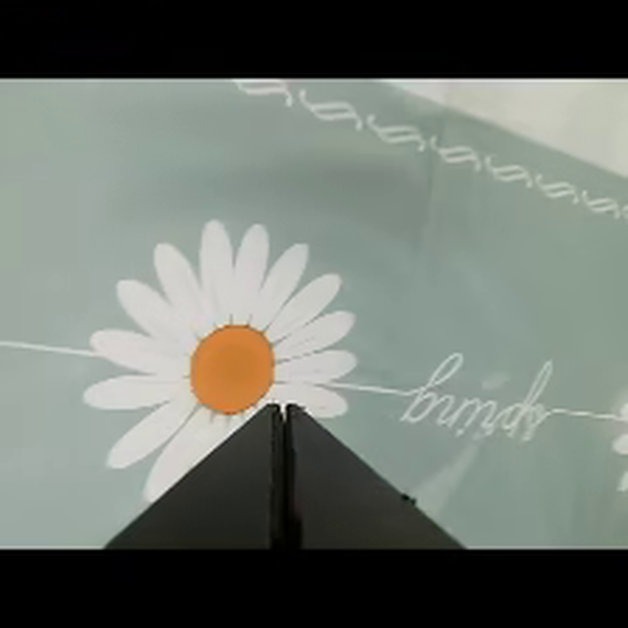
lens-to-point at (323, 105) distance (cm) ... 28.1
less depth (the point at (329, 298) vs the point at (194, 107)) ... point at (194, 107)
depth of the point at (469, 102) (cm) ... 31.5
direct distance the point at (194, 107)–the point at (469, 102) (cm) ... 13.5
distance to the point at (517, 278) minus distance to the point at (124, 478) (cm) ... 8.1
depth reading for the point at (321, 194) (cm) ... 28.6
